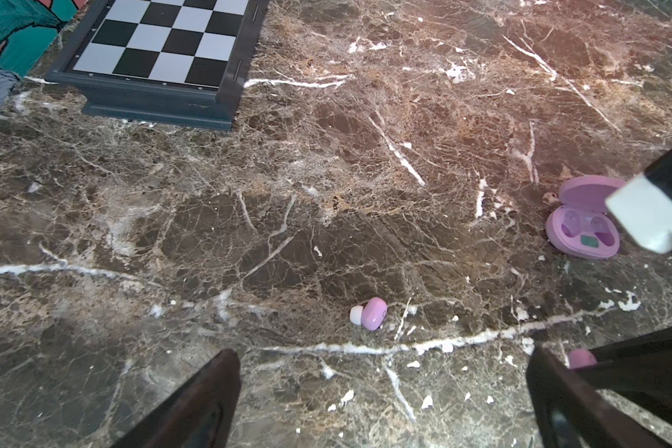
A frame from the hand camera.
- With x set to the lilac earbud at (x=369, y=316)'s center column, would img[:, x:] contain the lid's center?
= yes
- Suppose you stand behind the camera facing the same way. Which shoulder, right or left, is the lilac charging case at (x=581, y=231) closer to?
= right
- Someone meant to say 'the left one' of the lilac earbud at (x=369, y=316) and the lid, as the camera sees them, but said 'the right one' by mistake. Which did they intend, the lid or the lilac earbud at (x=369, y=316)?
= the lilac earbud
